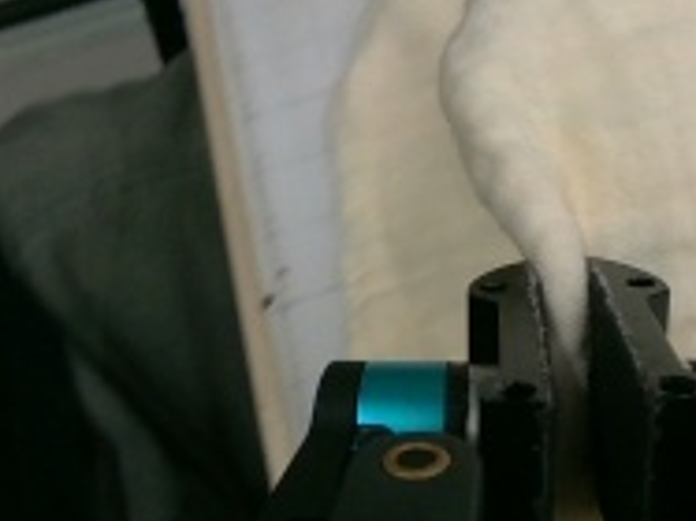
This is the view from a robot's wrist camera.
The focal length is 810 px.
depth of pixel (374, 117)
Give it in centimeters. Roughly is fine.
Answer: 19 cm
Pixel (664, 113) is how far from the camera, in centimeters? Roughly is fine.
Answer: 15 cm
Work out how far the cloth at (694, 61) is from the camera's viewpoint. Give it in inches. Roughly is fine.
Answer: 6 in
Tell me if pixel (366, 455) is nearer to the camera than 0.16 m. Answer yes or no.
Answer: Yes
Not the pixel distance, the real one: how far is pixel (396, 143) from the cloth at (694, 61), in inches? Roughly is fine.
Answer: 3 in
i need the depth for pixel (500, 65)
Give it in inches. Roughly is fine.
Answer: 6 in
